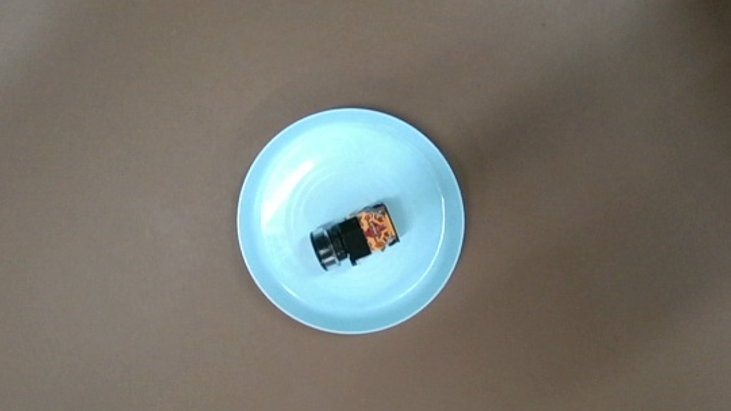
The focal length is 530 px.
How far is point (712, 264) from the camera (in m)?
0.463
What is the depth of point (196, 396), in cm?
47.4
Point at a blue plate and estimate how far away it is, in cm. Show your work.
Pixel: (339, 162)
Edge pixels: (238, 221), (464, 221)
Size in the image = 464 - 238 = 226 px
True size ≈ 18.5 cm
Distance from the camera = focal length · true size / size in the image = 530 · 18.5 / 226 = 43.4 cm
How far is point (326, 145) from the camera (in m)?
0.423
